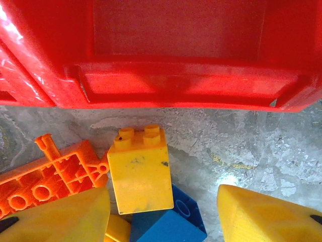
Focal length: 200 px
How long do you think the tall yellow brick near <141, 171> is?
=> 4.9 cm
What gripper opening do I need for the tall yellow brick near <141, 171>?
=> 3.2 cm
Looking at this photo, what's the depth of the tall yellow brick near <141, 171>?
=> 10.5 cm
